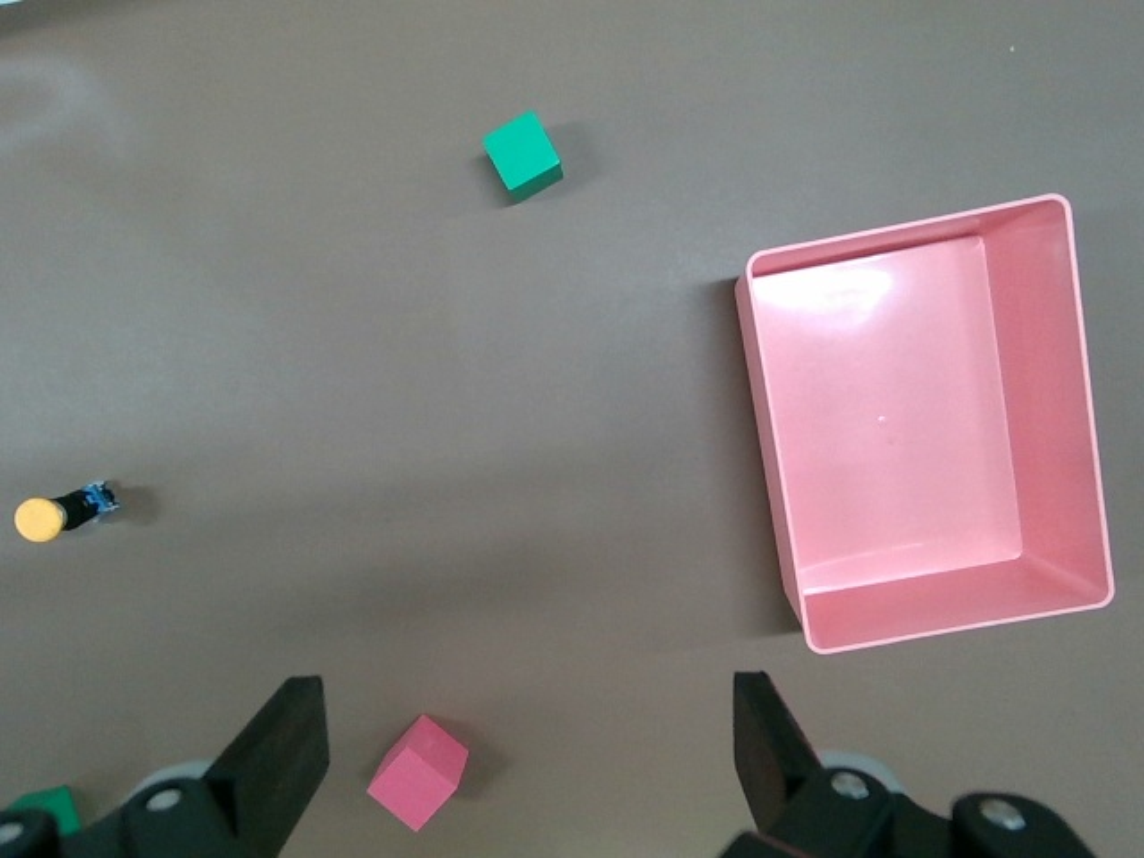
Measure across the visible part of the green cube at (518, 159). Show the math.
True size ~ 4.8 cm
Opposite edges: (497, 171), (549, 143)
Size in the image = sqrt((549 - 497)**2 + (171 - 143)**2) = 59 px
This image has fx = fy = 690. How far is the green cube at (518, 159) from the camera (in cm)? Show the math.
Distance from the camera = focal length * true size / size in the image = 690 * 4.8 / 59 = 56.1 cm
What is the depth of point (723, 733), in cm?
66.4
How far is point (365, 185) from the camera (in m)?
0.62
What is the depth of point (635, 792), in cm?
67.4
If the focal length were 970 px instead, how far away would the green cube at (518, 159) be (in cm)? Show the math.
Distance from the camera = focal length * true size / size in the image = 970 * 4.8 / 59 = 78.9 cm
